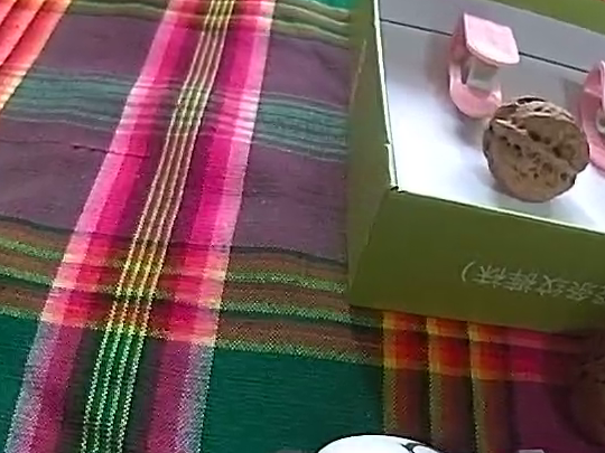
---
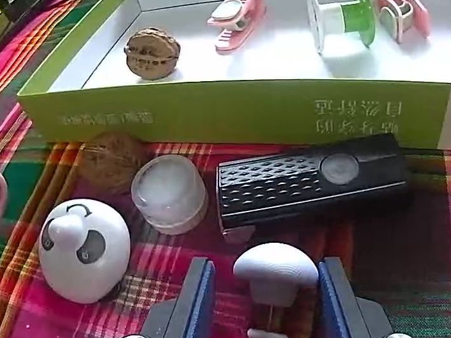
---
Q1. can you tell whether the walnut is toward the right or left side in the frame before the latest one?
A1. right

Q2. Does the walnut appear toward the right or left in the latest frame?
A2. left

